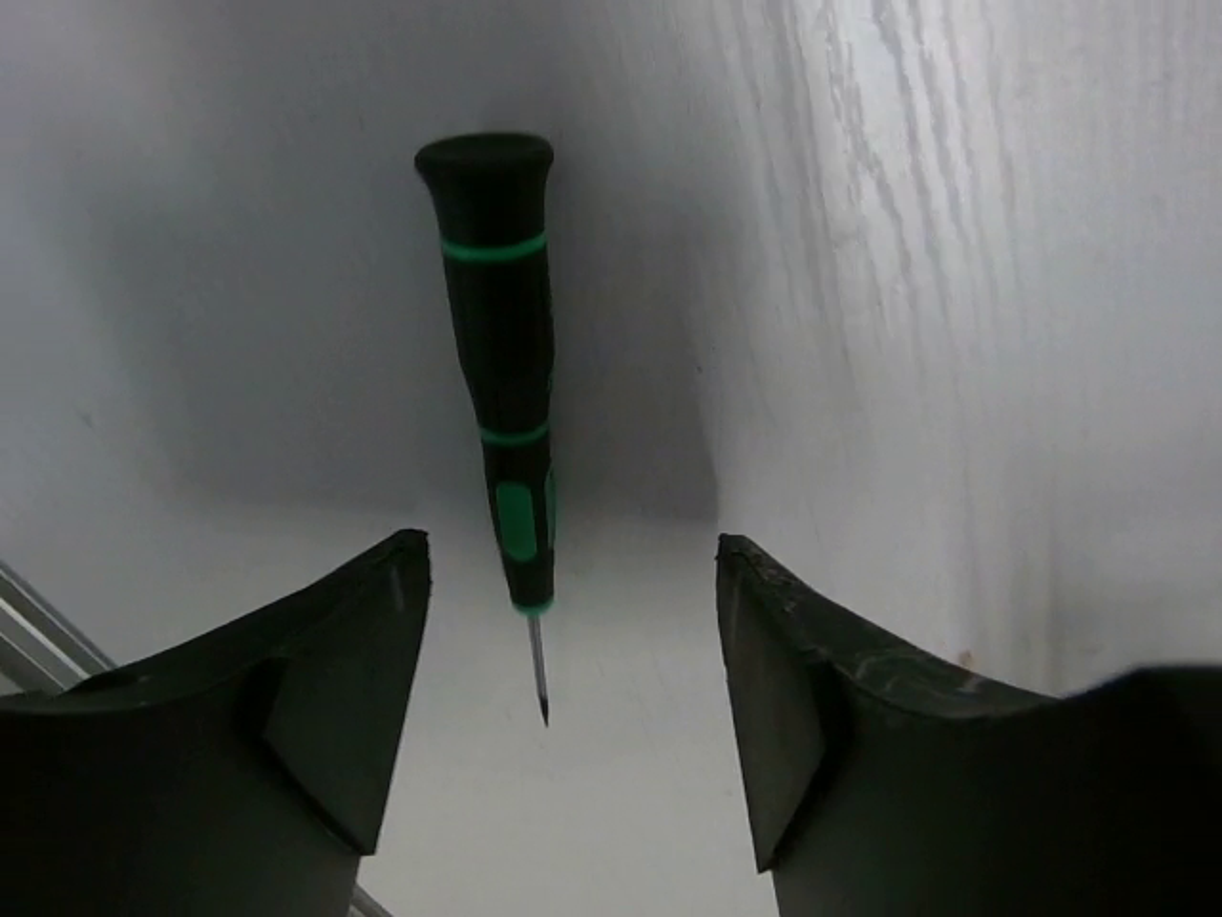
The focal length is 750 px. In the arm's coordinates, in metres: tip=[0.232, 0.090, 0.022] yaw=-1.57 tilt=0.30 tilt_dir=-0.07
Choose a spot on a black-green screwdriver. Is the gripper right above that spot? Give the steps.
Black-green screwdriver: at (485, 180)
Going straight down, the gripper lands at: (570, 515)
Gap right in the picture ≈ -0.010 m
Gap up in the picture ≈ 0.072 m
Picture right, in the arm's axes = (cos(yaw), sin(yaw)) = (cos(-1.57), sin(-1.57)) = (0.001, -1.000)
Picture up, in the arm's axes = (-sin(yaw), cos(yaw)) = (1.000, 0.001)
Move = gap right · picture right + gap up · picture up = -0.010 · (0.001, -1.000) + 0.072 · (1.000, 0.001) = (0.072, 0.010) m
Target = tip + move = (0.232, 0.090) + (0.072, 0.010) = (0.304, 0.100) m
Distance to move = √(0.072² + 0.010²) = 0.073 m
Lined up (within 0.02 m)? 0.073 ≥ 0.02, so no
